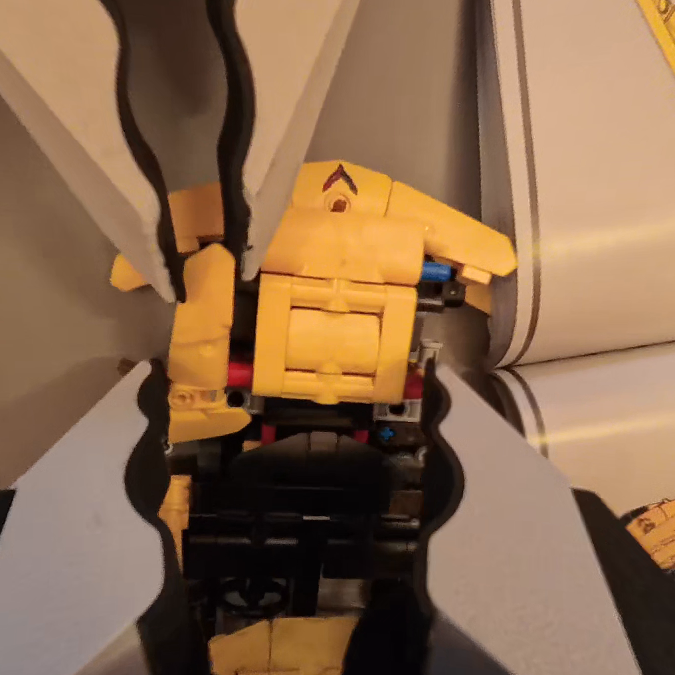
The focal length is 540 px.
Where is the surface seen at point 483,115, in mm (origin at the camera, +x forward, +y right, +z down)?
(172, 42, -62)

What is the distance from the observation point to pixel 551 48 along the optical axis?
0.534 feet

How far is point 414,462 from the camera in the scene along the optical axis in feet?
0.499

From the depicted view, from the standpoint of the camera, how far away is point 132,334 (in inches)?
6.69

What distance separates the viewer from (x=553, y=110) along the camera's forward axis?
0.162m

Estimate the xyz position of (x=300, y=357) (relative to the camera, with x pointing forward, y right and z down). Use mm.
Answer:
(139, -10, 7)

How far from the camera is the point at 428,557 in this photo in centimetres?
7.5

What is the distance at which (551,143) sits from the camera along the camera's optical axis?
16.2 centimetres

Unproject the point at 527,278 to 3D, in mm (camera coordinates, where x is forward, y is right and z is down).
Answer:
(161, 53, -14)

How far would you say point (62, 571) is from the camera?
0.226 ft

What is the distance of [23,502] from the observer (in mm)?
81

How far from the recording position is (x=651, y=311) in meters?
0.172
